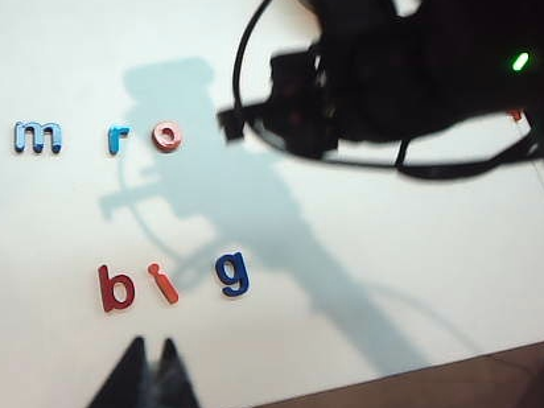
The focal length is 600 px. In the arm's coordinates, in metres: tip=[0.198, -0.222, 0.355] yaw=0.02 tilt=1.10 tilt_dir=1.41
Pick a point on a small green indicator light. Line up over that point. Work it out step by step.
Small green indicator light: pixel (519, 61)
Where the gripper would land: below the image
Offset right in the image ≈ 0.135 m
Offset up in the image ≈ 0.118 m
Image right, in the arm's axes = (cos(yaw), sin(yaw)) = (cos(0.02), sin(0.02)) = (1.000, 0.020)
Image up, in the arm's axes = (-sin(yaw), cos(yaw)) = (-0.020, 1.000)
Move = offset right · image right + offset up · image up = 0.135 · (1.000, 0.020) + 0.118 · (-0.020, 1.000) = (0.133, 0.121) m
Goal = tip + move = (0.198, -0.222) + (0.133, 0.121) = (0.331, -0.101) m
Distance to move = √(0.133² + 0.121²) = 0.180 m
Lined up to begin with (within 0.02 m)? 0.180 ≥ 0.02, so no
